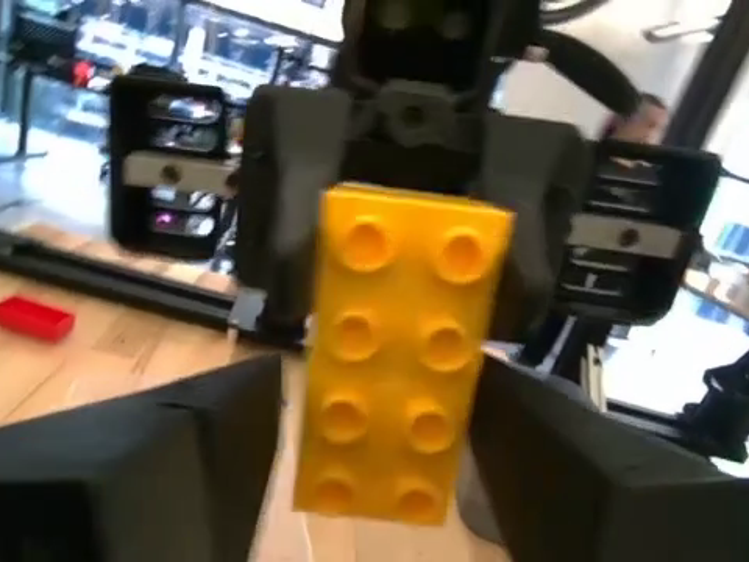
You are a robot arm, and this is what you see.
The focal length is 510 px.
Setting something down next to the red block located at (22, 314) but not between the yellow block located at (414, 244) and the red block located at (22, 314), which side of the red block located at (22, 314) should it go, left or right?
left
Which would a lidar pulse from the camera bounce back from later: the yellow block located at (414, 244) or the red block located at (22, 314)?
the red block
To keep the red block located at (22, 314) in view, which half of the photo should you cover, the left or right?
right
